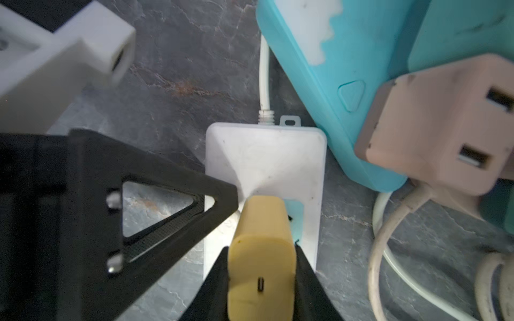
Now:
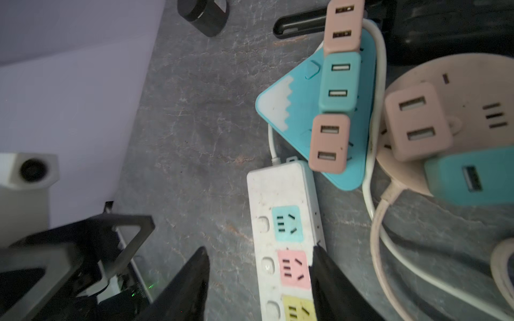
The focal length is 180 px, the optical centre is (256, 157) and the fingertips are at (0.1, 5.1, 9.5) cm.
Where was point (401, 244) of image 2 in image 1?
[396, 247]
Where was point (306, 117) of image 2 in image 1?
[364, 54]
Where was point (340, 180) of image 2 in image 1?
[378, 178]
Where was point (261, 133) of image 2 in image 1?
[238, 50]
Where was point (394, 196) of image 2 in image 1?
[420, 204]
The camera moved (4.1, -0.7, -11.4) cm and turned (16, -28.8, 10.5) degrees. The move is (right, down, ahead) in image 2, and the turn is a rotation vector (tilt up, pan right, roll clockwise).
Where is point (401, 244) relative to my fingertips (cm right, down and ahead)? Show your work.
In image 1: (396, 247)
Lens distortion: small
With the camera's turn undone = (396, 247) rotated by (-16, 28.8, -10.5) degrees = (906, 426)
Parallax in x = 906 − 401 = 505 px
Pixels from centre = 906 − 256 = 650 px
Depth = (focal length × move right − pixels from centre × move ahead) ÷ parallax = (180 × 4.1 − 650 × (-11.4)) ÷ 505 = (738 − (-7410)) ÷ 505 = 8148 ÷ 505 = 16.1 cm
Right of the camera ≈ 12.9 cm
Down from the camera ≈ 7.2 cm
From the fingertips = (right, down, depth) − fingertips = (12.9, 7.2, 16.1) − (0.1, 5.1, 9.5) = (12.8, 2.1, 6.6) cm
Between the fingers? no
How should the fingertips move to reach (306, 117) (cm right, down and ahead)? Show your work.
In image 1: (364, 54)
Lens distortion: small
With the camera's turn undone = (364, 54) rotated by (-16, 28.8, -10.5) degrees = (486, 44)
Parallax in x = 486 − 306 = 180 px
Pixels from centre = 486 − 256 = 230 px
Depth = (focal length × move right − pixels from centre × move ahead) ÷ parallax = (180 × 4.1 − 230 × (-11.4)) ÷ 180 = (738 − (-2622)) ÷ 180 = 3360 ÷ 180 = 18.7 cm
Right of the camera ≈ 5.2 cm
Down from the camera ≈ -3.9 cm
From the fingertips = (right, down, depth) − fingertips = (5.2, -3.9, 18.7) − (0.1, 5.1, 9.5) = (5.1, -9.0, 9.2) cm
Between the fingers? no
